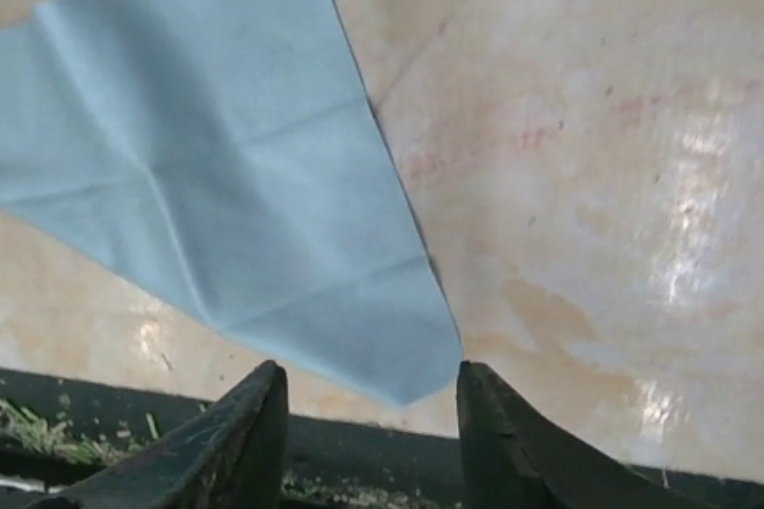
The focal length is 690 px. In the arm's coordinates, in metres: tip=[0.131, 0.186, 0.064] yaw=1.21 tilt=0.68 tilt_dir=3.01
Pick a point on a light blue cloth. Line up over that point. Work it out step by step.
Light blue cloth: at (176, 125)
Going straight down, the gripper lands at: (414, 309)
Offset right in the image ~ -0.071 m
Offset up in the image ~ 0.053 m
Image right, in the arm's axes = (cos(yaw), sin(yaw)) = (cos(1.21), sin(1.21)) = (0.353, 0.936)
Image up, in the arm's axes = (-sin(yaw), cos(yaw)) = (-0.936, 0.353)
Move = offset right * image right + offset up * image up = -0.071 * (0.353, 0.936) + 0.053 * (-0.936, 0.353) = (-0.075, -0.048) m
Target = tip + move = (0.131, 0.186) + (-0.075, -0.048) = (0.056, 0.138) m
Distance to move = sqrt((-0.075)**2 + (-0.048)**2) = 0.089 m
Lined up to begin with (within 0.02 m)? 0.089 >= 0.02, so no
